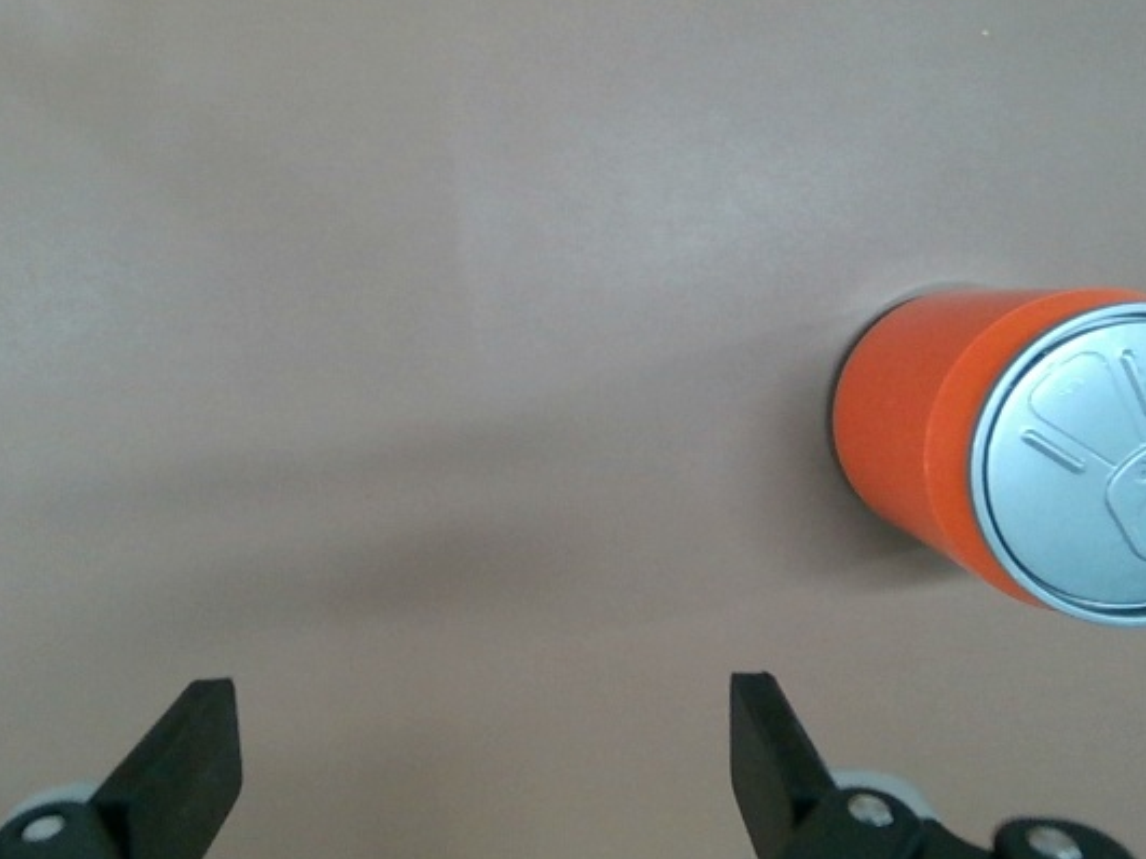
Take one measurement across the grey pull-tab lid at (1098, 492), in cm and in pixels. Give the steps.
Real span ≈ 16.1 cm
Opposite edges: (1098, 311), (1098, 618)
Apparent span = 618 - 311 = 307 px
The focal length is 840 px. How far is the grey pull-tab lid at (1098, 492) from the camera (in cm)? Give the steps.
Depth = focal length × real span / apparent span = 840 × 16.1 / 307 = 44.1 cm
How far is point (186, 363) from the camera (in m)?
0.643
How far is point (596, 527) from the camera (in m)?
0.645
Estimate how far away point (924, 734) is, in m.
0.654
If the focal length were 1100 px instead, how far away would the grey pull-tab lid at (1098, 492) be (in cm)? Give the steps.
Depth = focal length × real span / apparent span = 1100 × 16.1 / 307 = 57.7 cm
